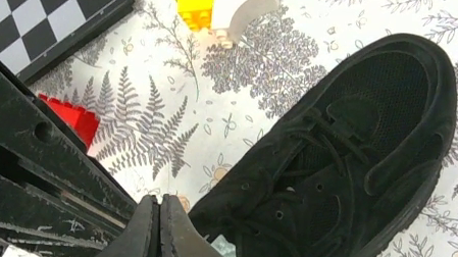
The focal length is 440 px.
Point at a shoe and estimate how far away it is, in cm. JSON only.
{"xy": [328, 187], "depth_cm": 24.9}
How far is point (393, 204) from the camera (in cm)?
26.4
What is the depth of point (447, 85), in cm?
25.8
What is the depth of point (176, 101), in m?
0.39
